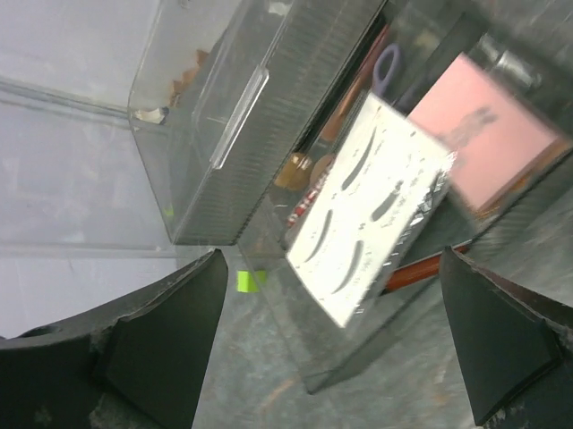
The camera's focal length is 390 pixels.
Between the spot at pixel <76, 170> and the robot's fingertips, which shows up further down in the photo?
the robot's fingertips
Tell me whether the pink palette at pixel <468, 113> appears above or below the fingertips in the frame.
above
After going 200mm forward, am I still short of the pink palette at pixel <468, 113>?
no
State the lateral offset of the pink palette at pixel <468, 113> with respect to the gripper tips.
7.4cm right
